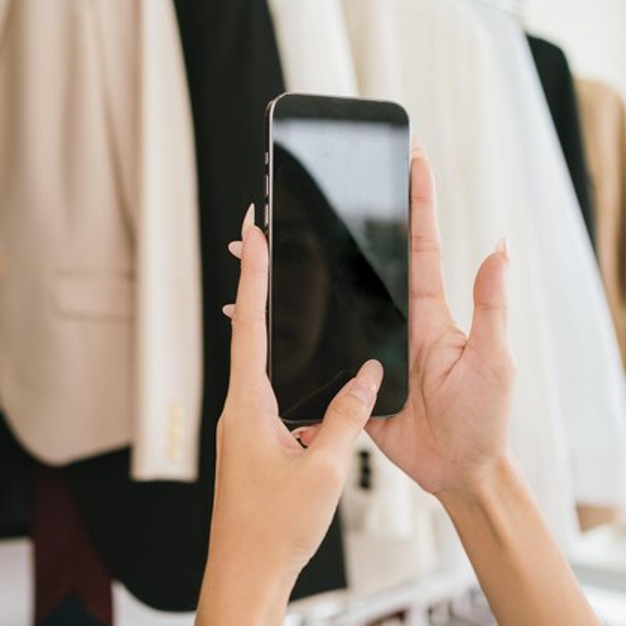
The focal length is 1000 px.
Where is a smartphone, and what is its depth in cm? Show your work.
Position in the image: (337, 249)
Edges: (319, 420), (337, 99)
Apparent size = √((337 − 319)² + (420 − 99)²) = 322 px
True size ≈ 15.1 cm
Depth = focal length × true size / apparent size = 1000 × 15.1 / 322 = 46.9 cm
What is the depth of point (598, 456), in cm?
108.7
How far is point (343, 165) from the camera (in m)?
0.47
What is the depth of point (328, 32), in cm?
76.3
